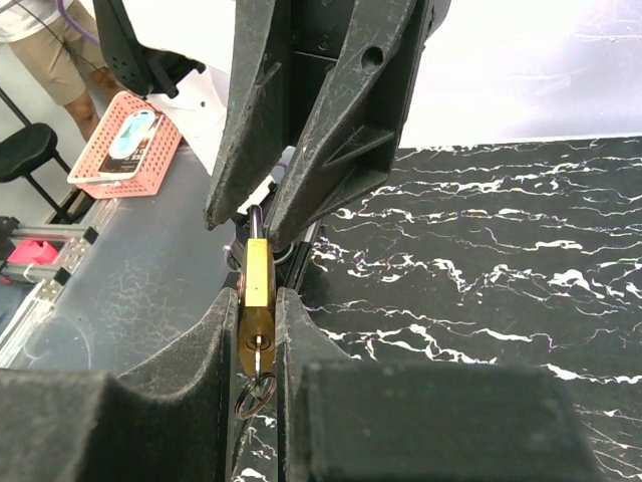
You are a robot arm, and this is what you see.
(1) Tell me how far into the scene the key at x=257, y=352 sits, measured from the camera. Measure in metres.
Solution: Around 0.130 metres.
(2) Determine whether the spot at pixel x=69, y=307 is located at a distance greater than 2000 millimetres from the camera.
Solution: no
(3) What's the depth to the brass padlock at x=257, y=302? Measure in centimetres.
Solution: I'd estimate 12.7 centimetres.
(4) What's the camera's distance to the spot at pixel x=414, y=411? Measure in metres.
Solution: It's roughly 0.033 metres from the lens.
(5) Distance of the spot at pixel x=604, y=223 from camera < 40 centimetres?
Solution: no
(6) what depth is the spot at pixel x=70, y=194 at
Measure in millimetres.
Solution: Close to 2195 millimetres.
